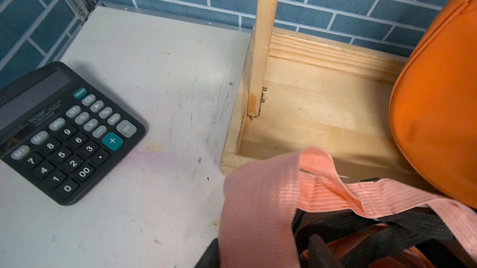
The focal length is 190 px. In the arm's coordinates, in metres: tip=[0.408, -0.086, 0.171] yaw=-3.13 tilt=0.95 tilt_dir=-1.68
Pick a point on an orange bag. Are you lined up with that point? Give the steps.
Orange bag: at (469, 101)
Going straight down, the gripper lands at: (245, 237)
Error right in the picture: about 0.248 m
Error up in the picture: about 0.133 m
Picture right, in the arm's axes = (cos(yaw), sin(yaw)) = (cos(-3.13), sin(-3.13)) = (-1.000, -0.012)
Picture up, in the arm's axes = (-sin(yaw), cos(yaw)) = (0.012, -1.000)
Move = error right * picture right + error up * picture up = 0.248 * (-1.000, -0.012) + 0.133 * (0.012, -1.000) = (-0.246, -0.136) m
New position = tip + move = (0.408, -0.086) + (-0.246, -0.136) = (0.162, -0.222) m
Length of the move = sqrt((-0.246)^2 + (-0.136)^2) = 0.281 m
Lined up (within 0.02 m)? 0.281 >= 0.02, so no
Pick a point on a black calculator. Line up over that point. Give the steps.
Black calculator: at (68, 133)
Going straight down, the gripper lands at: (245, 237)
Error right in the picture: about -0.224 m
Error up in the picture: about 0.107 m
Picture right, in the arm's axes = (cos(yaw), sin(yaw)) = (cos(-3.13), sin(-3.13)) = (-1.000, -0.012)
Picture up, in the arm's axes = (-sin(yaw), cos(yaw)) = (0.012, -1.000)
Move = error right * picture right + error up * picture up = -0.224 * (-1.000, -0.012) + 0.107 * (0.012, -1.000) = (0.225, -0.104) m
New position = tip + move = (0.408, -0.086) + (0.225, -0.104) = (0.633, -0.190) m
Length of the move = sqrt(0.225^2 + (-0.104)^2) = 0.248 m
Lined up before moving (within 0.02 m)? 0.248 >= 0.02, so no
